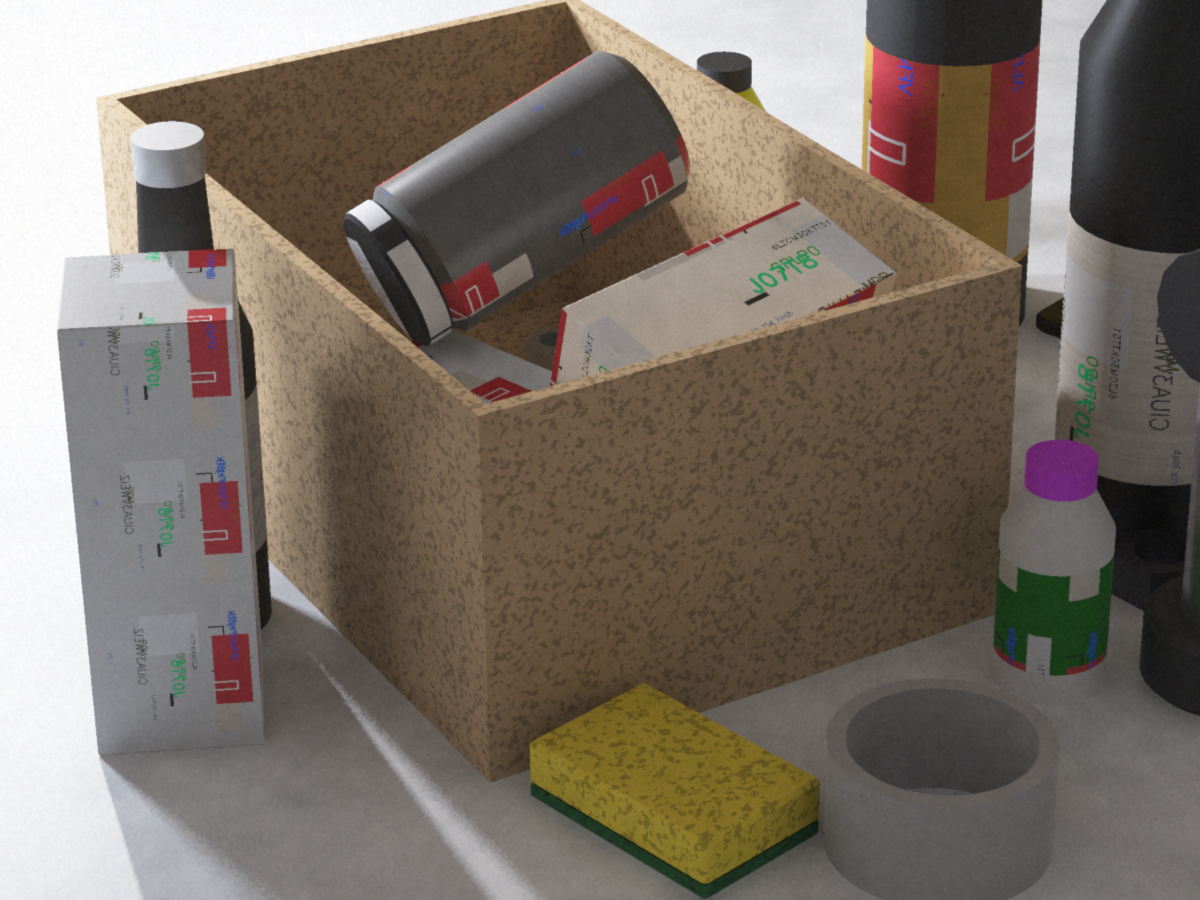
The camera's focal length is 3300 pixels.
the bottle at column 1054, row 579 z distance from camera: 1.37 m
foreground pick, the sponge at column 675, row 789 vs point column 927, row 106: The sponge at column 675, row 789
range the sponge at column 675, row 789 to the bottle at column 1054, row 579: 0.19 m
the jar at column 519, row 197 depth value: 1.45 m
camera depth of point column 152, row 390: 1.30 m
